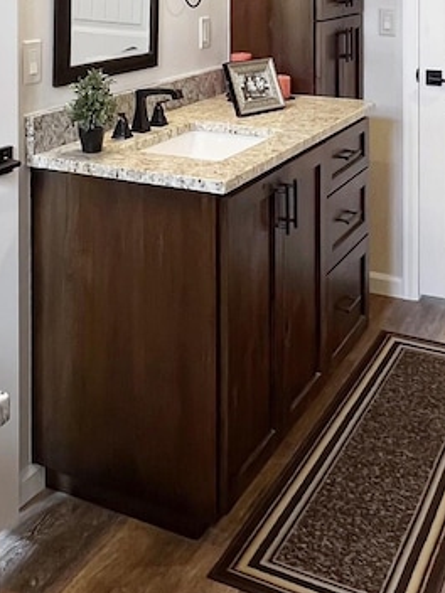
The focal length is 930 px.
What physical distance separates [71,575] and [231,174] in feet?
3.47

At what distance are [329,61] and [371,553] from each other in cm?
200

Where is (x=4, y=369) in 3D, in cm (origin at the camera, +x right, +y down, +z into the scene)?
(-56, 18, 243)

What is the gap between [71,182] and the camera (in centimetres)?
245

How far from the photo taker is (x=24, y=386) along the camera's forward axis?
262cm

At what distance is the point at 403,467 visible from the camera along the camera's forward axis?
2.81m

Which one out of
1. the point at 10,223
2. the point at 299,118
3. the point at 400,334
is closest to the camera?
the point at 10,223

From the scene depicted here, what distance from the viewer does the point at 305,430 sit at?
3.05 metres

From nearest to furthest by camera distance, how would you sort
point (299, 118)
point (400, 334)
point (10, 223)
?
1. point (10, 223)
2. point (299, 118)
3. point (400, 334)

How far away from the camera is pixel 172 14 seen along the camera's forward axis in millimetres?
3174

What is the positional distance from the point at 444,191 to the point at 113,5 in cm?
187

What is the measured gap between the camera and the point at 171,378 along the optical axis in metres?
2.44

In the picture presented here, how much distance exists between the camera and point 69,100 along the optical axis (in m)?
2.64

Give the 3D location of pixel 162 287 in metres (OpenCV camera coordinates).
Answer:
(-0.15, -0.03, 2.39)

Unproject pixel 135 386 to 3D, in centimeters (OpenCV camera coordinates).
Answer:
(-23, 23, 250)

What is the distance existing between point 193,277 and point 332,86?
167cm

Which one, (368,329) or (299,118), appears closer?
(299,118)

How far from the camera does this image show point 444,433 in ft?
9.88

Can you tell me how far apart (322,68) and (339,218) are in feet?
2.38

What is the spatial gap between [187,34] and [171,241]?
123cm

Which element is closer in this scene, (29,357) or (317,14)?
(29,357)

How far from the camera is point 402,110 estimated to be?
401cm
